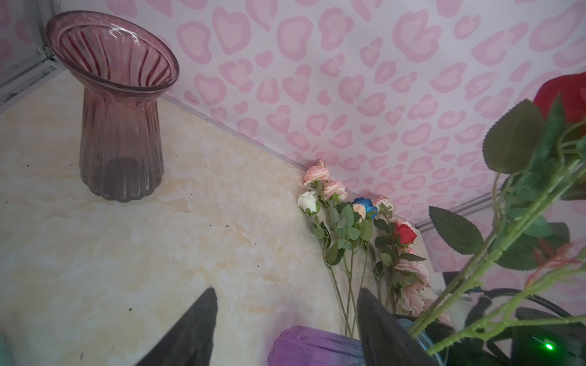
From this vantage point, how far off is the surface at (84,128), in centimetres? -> That's 23.3 cm.
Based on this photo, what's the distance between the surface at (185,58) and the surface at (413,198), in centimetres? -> About 79.0 cm apart.
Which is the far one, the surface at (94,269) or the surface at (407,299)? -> I think the surface at (407,299).
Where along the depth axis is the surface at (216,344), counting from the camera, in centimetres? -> The camera is 29.9 cm from the surface at (216,344).
